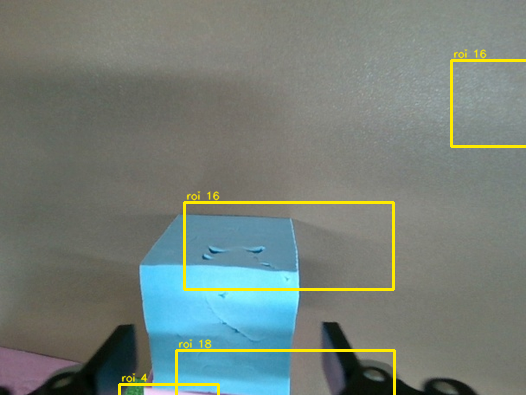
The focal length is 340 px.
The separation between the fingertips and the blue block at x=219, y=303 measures 1.8 inches.
